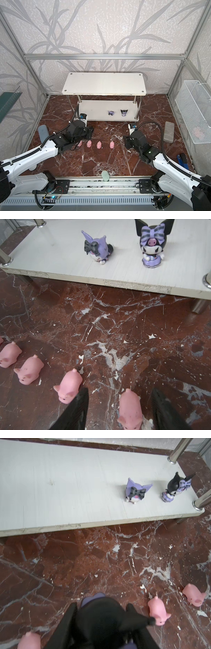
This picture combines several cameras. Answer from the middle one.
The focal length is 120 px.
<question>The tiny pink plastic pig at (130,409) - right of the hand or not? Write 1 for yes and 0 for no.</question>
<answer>1</answer>
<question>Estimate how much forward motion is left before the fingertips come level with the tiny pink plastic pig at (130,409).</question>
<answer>0.034 metres</answer>
